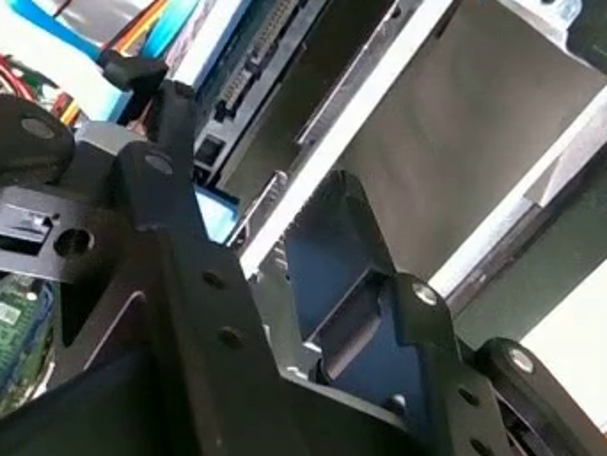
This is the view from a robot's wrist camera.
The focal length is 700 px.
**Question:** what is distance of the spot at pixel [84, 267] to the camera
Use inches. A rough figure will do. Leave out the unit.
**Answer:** 4

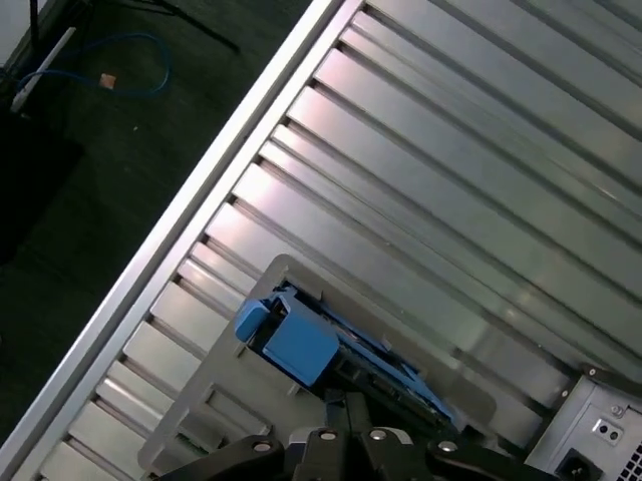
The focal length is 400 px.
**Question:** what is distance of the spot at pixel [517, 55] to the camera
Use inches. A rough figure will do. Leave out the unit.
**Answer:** 13

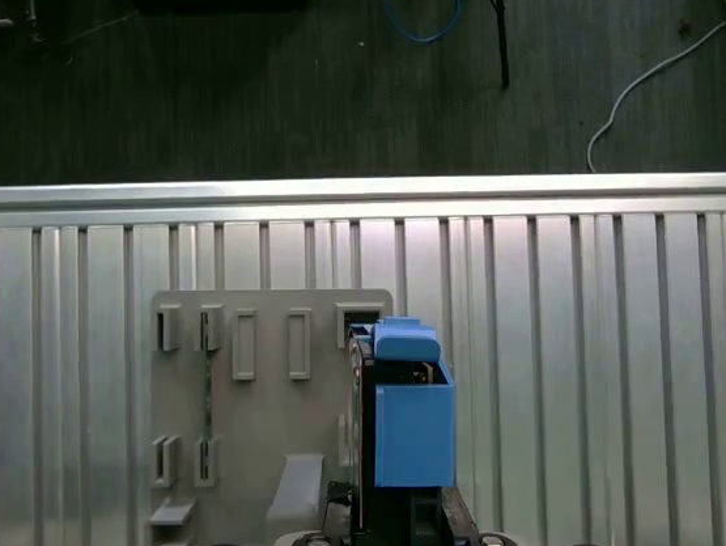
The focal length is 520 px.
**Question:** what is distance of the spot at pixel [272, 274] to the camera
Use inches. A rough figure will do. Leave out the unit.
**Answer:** 18

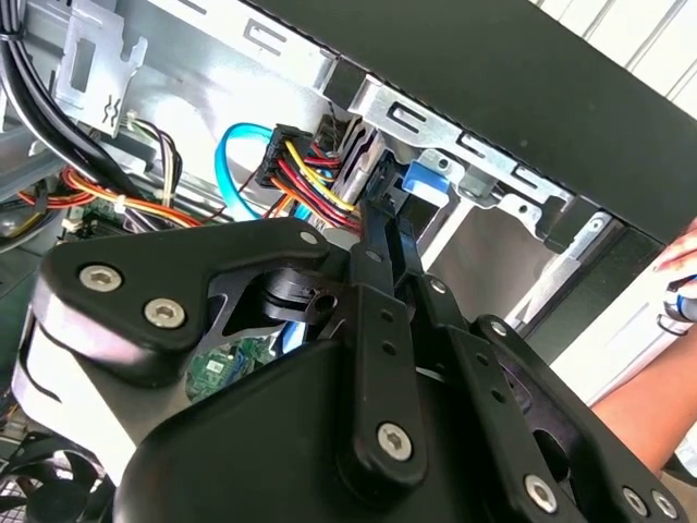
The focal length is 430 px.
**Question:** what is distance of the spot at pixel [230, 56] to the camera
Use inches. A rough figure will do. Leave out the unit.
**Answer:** 11

